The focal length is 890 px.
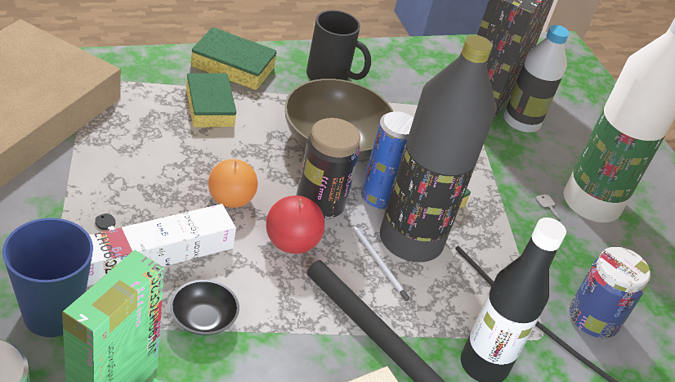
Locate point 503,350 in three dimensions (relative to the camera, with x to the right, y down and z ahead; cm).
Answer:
(18.4, 17.6, 98.0)

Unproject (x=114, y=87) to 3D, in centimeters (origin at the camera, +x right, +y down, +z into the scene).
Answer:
(-31.3, -14.5, 124.6)

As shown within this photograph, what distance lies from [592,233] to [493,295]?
352 mm

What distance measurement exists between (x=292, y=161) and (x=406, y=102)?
9.68 inches

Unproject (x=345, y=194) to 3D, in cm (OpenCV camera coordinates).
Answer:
(1.0, 0.4, 114.9)

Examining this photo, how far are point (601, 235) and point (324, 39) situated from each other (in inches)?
19.43

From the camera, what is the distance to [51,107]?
115.3 centimetres

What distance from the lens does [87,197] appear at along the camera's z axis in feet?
3.685

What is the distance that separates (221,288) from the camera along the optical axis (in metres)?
1.032

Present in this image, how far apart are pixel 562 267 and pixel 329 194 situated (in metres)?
0.331

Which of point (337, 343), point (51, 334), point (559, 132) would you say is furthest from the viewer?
point (559, 132)

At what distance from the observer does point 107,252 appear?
101.4 centimetres

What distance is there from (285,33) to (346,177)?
1712mm

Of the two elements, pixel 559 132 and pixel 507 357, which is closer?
pixel 507 357

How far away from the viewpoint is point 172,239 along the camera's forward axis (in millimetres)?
1046

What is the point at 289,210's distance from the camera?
107.7 cm

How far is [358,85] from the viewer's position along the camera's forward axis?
4.297 feet

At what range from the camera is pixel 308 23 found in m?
2.825

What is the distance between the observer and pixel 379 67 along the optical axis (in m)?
1.446

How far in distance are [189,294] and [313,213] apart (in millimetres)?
178

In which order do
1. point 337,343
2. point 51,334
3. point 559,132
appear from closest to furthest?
point 51,334 → point 337,343 → point 559,132

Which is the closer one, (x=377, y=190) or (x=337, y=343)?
(x=337, y=343)

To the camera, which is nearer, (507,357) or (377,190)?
(507,357)
